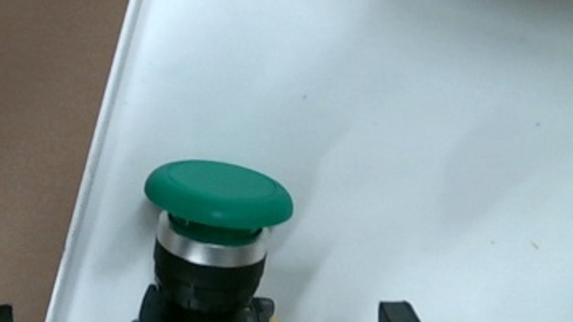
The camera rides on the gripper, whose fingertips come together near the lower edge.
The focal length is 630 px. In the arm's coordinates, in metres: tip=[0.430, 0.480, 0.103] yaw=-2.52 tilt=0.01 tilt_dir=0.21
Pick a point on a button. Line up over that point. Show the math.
Button: pixel (210, 247)
Going straight down, the gripper lands at: (196, 314)
Offset right in the picture ≈ 0.004 m
Offset up in the picture ≈ 0.023 m
Picture right, in the arm's axes = (cos(yaw), sin(yaw)) = (cos(-2.52), sin(-2.52)) = (-0.813, -0.582)
Picture up, in the arm's axes = (-sin(yaw), cos(yaw)) = (0.582, -0.813)
Move = offset right · picture right + offset up · picture up = 0.004 · (-0.813, -0.582) + 0.023 · (0.582, -0.813) = (0.010, -0.021) m
New position = tip + move = (0.430, 0.480) + (0.010, -0.021) = (0.440, 0.459) m
Length of the move = √(0.010² + (-0.021)²) = 0.023 m
Lined up already (within 0.02 m)? 0.023 ≥ 0.02, so no
